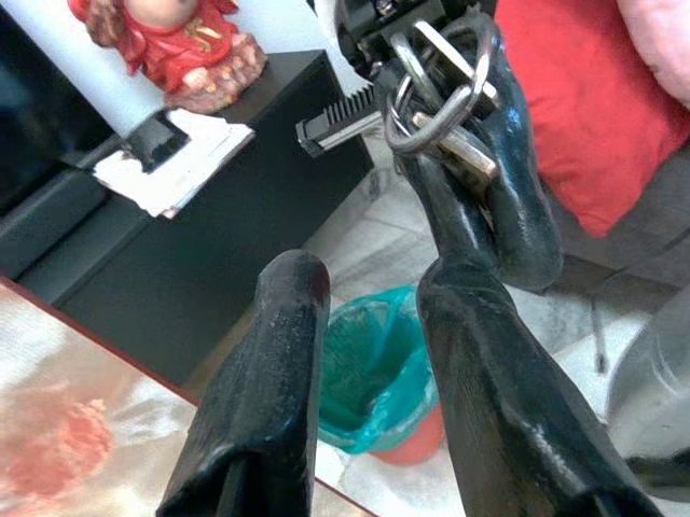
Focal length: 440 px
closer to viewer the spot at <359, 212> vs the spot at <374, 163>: The spot at <374, 163>.
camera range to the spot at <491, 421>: 0.061 meters.
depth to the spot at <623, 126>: 0.502 meters.
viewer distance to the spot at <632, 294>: 0.818 meters.
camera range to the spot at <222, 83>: 0.897 meters.
